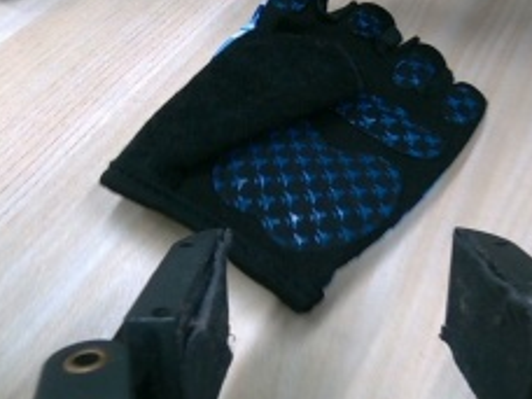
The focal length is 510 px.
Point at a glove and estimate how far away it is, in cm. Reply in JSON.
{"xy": [302, 143], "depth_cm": 15.5}
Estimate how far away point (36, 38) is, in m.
0.175
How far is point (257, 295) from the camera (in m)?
0.140
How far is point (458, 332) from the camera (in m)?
0.097
